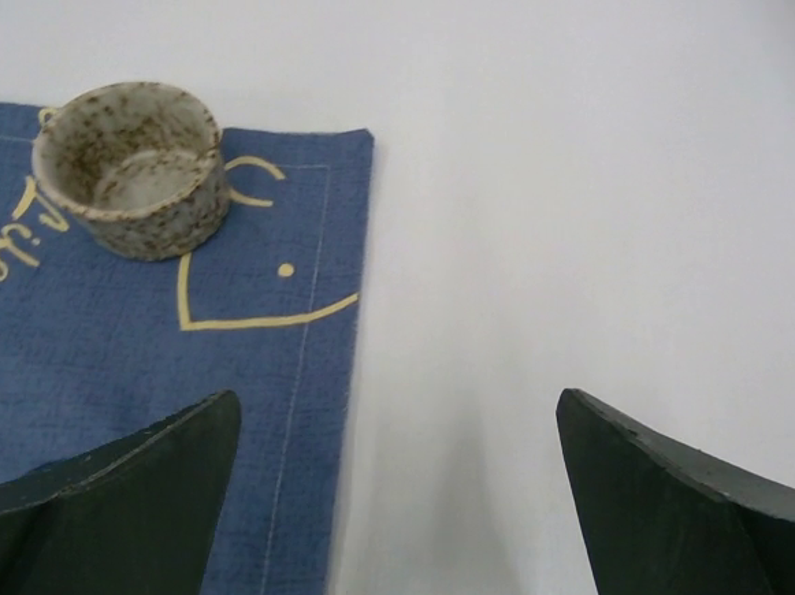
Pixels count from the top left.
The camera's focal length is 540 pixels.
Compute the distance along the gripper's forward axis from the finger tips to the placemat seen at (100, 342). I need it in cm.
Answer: ~5.8 centimetres
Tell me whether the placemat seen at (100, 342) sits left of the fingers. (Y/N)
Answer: Y
